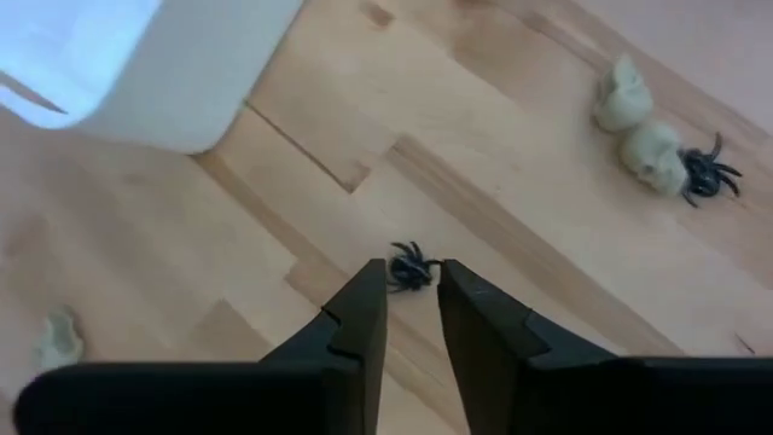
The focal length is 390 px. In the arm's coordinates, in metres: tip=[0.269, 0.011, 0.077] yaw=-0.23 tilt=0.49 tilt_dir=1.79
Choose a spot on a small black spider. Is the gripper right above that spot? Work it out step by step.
Small black spider: pixel (412, 266)
Spot straight below the gripper: (446, 266)
Offset right in the image ≈ -0.017 m
Offset up in the image ≈ -0.001 m
Image right, in the arm's axes = (cos(yaw), sin(yaw)) = (cos(-0.23), sin(-0.23)) = (0.974, -0.228)
Image up, in the arm's axes = (-sin(yaw), cos(yaw)) = (0.228, 0.974)
Move = offset right * image right + offset up * image up = -0.017 * (0.974, -0.228) + (-0.001) * (0.228, 0.974) = (-0.017, 0.003) m
Goal = tip + move = (0.269, 0.011) + (-0.017, 0.003) = (0.252, 0.014) m
Length of the move = sqrt((-0.017)^2 + 0.003^2) = 0.017 m
Lined up (within 0.02 m)? 0.017 < 0.02, so yes
